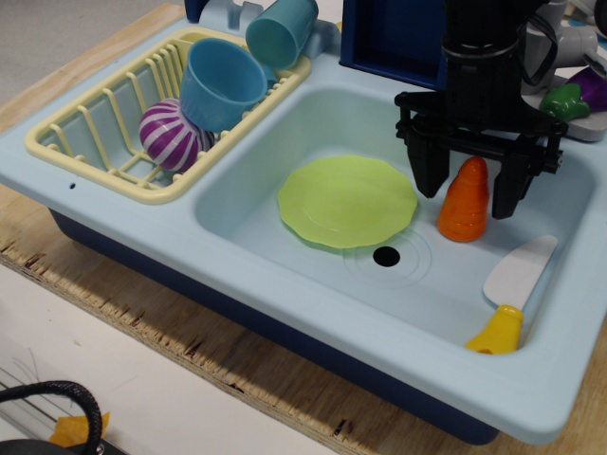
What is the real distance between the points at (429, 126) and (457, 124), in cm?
2.7
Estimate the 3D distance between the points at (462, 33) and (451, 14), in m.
0.011
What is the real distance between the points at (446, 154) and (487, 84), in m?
0.081
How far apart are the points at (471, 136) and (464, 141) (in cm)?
0.5
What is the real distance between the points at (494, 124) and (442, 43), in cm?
5.4
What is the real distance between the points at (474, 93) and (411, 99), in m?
0.049
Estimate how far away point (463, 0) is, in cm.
28.7
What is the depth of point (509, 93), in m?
0.331
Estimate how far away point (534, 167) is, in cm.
32.8
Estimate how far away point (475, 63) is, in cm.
30.3
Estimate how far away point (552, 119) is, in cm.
31.6
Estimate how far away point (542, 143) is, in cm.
33.4
